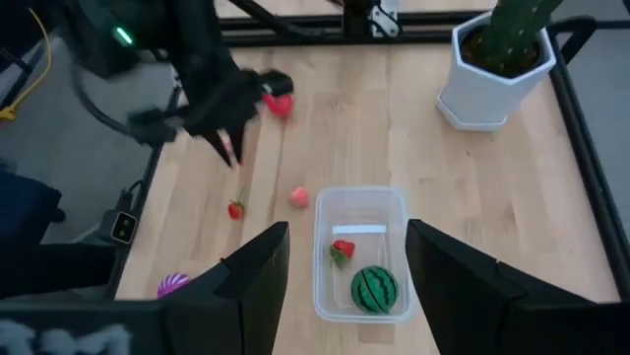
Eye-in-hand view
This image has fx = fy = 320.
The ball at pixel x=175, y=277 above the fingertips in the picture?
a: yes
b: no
b
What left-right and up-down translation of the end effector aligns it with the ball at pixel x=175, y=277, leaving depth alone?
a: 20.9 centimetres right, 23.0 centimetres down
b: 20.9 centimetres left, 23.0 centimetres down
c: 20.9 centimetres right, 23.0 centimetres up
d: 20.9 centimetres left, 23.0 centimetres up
b
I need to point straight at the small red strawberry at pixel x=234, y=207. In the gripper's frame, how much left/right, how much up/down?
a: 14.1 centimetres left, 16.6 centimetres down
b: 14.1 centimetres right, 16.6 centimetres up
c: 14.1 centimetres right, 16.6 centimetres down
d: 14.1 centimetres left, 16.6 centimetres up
a
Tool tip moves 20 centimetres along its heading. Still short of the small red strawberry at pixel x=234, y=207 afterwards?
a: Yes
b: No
a
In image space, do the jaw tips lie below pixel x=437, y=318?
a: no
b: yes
a
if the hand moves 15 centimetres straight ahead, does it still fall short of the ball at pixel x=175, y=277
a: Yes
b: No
a
